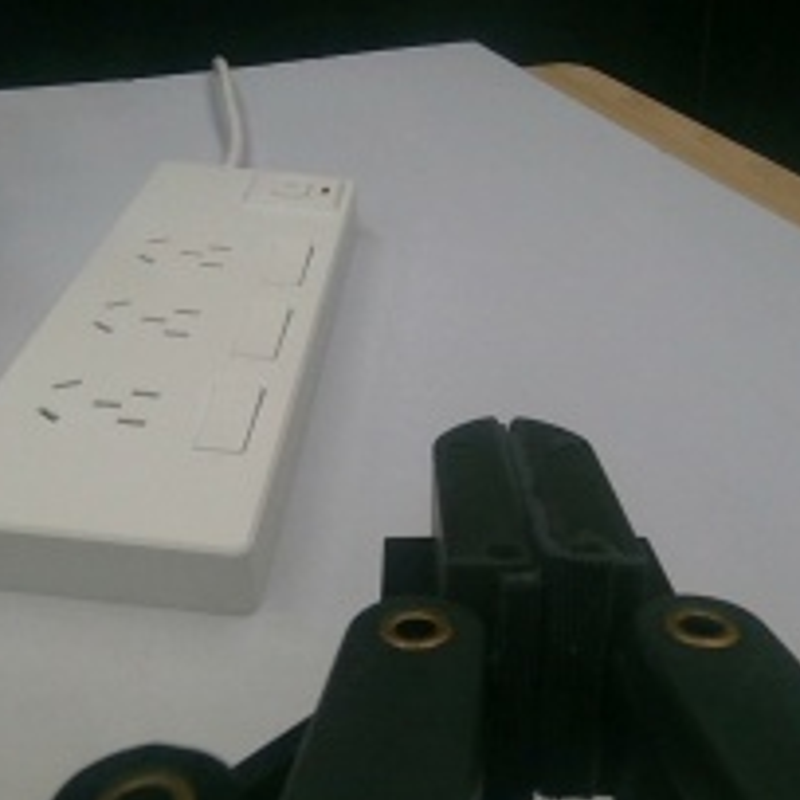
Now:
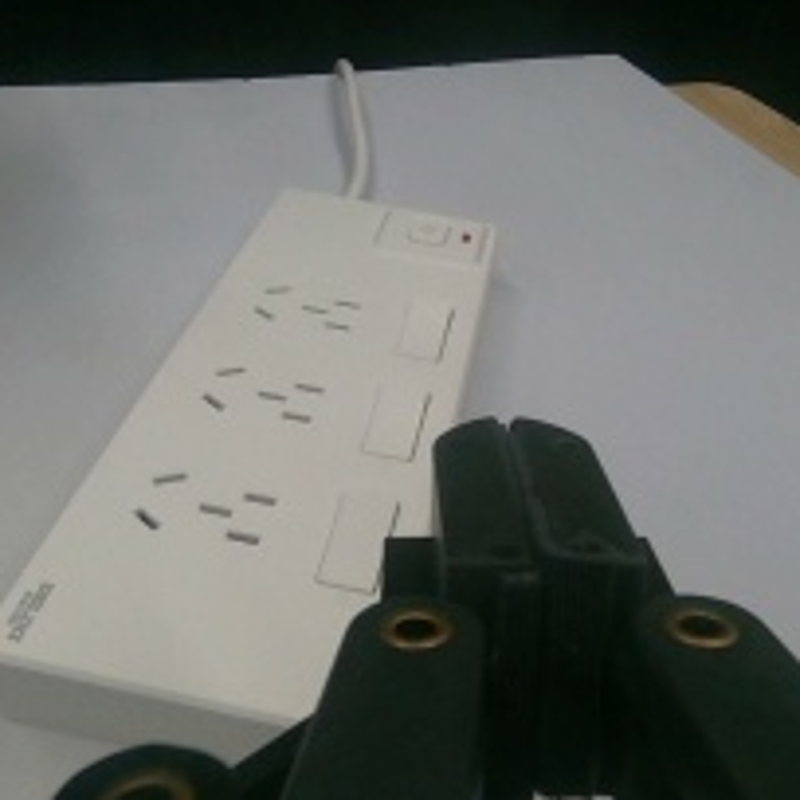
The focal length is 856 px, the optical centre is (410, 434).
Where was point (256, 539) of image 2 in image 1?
[143, 422]
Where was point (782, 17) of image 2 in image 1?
[652, 9]
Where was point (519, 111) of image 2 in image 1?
[385, 93]
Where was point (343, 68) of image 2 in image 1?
[218, 65]
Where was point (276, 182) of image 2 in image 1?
[161, 163]
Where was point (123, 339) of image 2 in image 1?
[26, 296]
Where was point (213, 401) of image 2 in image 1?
[103, 326]
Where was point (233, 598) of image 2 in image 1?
[124, 463]
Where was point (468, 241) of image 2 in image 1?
[327, 193]
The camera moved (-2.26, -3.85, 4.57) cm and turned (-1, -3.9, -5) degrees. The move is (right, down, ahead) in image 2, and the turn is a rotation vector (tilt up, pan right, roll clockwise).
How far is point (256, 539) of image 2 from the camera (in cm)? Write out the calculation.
Same point in image 1: (143, 422)
Lens distortion: small
With the camera's turn undone = (143, 422) rotated by (1, 3.9, 5) degrees = (208, 387)
Shift in y = 387 - 539 = -152 px
Pixels from centre = 387 - 434 = -47 px
Depth = (focal length * move down - pixels from centre * move ahead) / shift = (856 * (-3.85) - (-47) * 4.57) / (-152) = (-3295.6 - (-214.79)) / (-152) = -3080.81 / (-152) = 20.3 cm
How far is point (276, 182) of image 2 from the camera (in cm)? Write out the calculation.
Same point in image 1: (161, 163)
Lens distortion: small
With the camera's turn undone = (161, 163) rotated by (1, 3.9, 5) degrees = (246, 133)
Shift in y = 133 - 182 = -49 px
Pixels from centre = 133 - 434 = -301 px
Depth = (focal length * move down - pixels from centre * move ahead) / shift = (856 * (-3.85) - (-301) * 4.57) / (-49) = (-3295.6 - (-1375.57)) / (-49) = -1920.03 / (-49) = 39.2 cm
